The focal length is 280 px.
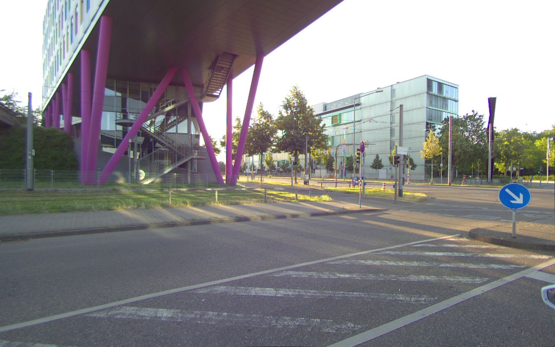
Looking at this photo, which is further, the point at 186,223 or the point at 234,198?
the point at 234,198

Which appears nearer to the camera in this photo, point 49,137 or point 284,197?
point 284,197

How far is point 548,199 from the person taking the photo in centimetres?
1794

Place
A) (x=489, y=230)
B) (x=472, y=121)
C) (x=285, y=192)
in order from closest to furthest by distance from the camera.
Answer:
(x=489, y=230) → (x=285, y=192) → (x=472, y=121)

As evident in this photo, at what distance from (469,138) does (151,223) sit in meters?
76.7

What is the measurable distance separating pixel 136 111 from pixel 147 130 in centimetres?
212

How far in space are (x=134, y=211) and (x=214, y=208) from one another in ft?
9.67

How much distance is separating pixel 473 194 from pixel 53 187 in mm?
29676

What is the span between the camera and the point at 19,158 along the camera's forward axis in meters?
27.1

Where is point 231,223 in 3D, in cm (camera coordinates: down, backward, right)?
(149, -919, -156)

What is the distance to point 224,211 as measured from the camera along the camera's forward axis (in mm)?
10975

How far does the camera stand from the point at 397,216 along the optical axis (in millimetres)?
10937

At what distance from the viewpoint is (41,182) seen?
2260 centimetres

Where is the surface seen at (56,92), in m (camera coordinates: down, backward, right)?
(-11.06, -39.29, -30.85)

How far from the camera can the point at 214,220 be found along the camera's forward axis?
9.61 m

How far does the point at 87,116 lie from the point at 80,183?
21.7ft

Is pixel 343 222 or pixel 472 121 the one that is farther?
pixel 472 121

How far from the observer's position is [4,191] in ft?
56.5

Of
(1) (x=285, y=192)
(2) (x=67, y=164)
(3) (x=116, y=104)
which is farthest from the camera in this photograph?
(3) (x=116, y=104)

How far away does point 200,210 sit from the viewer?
10979 millimetres

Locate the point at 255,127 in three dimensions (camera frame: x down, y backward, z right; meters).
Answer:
(-7.84, -48.89, -4.22)

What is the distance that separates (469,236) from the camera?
7.25 m

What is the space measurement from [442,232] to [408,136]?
77.1 metres
